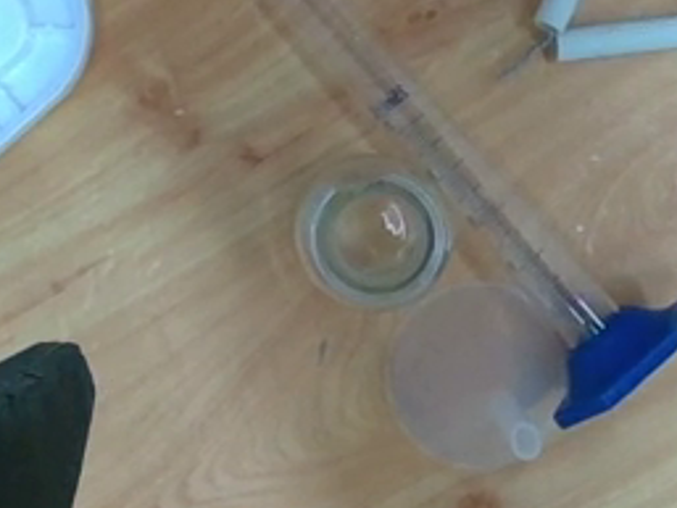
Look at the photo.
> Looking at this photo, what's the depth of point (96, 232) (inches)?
15.0 inches.
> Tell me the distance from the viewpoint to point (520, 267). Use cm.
38.0 centimeters.
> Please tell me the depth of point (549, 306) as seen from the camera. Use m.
0.380 meters.
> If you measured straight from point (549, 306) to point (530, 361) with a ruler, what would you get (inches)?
0.8 inches.
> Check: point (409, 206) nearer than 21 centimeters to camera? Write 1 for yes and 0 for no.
0
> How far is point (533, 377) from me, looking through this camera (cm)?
38.4 centimeters.
